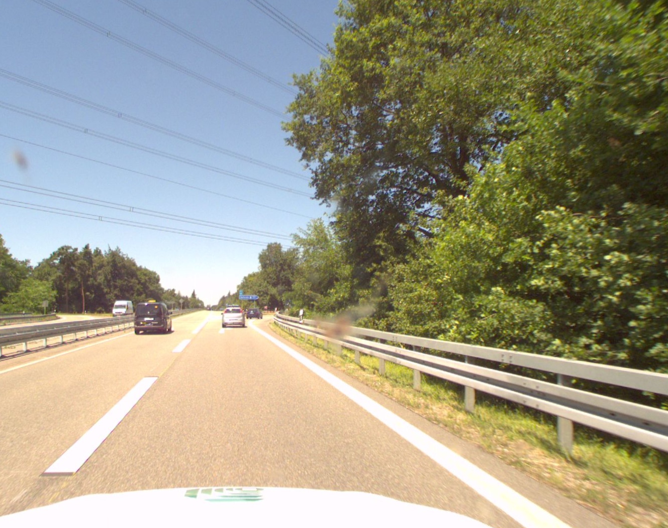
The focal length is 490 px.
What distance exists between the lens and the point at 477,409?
27.5ft

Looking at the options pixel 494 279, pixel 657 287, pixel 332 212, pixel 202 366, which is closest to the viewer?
pixel 657 287

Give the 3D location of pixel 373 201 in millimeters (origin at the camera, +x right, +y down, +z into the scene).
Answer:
(1540, -2871, 24550)

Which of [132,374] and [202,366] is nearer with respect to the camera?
[132,374]

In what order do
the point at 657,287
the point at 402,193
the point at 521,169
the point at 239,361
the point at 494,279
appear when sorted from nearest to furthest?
the point at 657,287 → the point at 521,169 → the point at 494,279 → the point at 239,361 → the point at 402,193

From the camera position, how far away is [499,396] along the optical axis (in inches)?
253

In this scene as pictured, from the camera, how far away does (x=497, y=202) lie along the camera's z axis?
9.92 metres

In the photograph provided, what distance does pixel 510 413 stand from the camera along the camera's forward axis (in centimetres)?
924

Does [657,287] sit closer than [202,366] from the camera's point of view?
Yes

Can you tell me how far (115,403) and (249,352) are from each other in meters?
8.17

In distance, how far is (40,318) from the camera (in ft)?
190

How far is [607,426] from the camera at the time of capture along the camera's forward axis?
4.83m

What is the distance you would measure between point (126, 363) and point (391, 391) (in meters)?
7.40

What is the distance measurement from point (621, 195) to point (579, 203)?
0.50m

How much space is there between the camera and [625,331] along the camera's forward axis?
7028 mm

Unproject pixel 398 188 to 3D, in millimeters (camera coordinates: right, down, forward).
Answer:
(2516, -3229, 23238)

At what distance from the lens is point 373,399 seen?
7976 millimetres

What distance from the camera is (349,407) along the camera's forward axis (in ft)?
24.0

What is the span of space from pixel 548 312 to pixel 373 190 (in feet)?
50.8

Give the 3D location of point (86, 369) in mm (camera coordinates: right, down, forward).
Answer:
(-6050, 2545, 10773)

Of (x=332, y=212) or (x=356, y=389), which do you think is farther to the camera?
(x=332, y=212)

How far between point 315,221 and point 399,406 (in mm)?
29369

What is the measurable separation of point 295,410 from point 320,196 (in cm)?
1805
